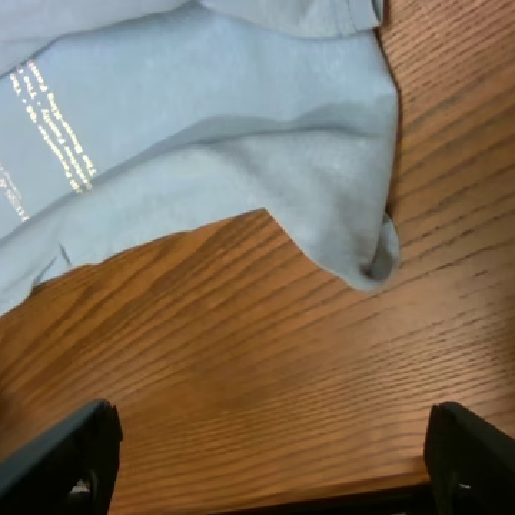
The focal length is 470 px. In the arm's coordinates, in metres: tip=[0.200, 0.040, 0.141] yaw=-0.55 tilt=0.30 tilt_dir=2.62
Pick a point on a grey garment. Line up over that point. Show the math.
Grey garment: pixel (185, 119)
Where the gripper would land: (362, 212)
Error right in the picture ≈ -0.096 m
Error up in the picture ≈ 0.034 m
Picture right, in the arm's axes = (cos(yaw), sin(yaw)) = (cos(-0.55), sin(-0.55)) = (0.853, -0.523)
Picture up, in the arm's axes = (-sin(yaw), cos(yaw)) = (0.523, 0.853)
Move = error right × picture right + error up × picture up = -0.096 × (0.853, -0.523) + 0.034 × (0.523, 0.853) = (-0.064, 0.079) m
New position = tip + move = (0.200, 0.040) + (-0.064, 0.079) = (0.136, 0.119) m
Distance to move = √((-0.064)² + 0.079²) = 0.102 m
Lined up before moving (within 0.02 m)? 0.102 ≥ 0.02, so no
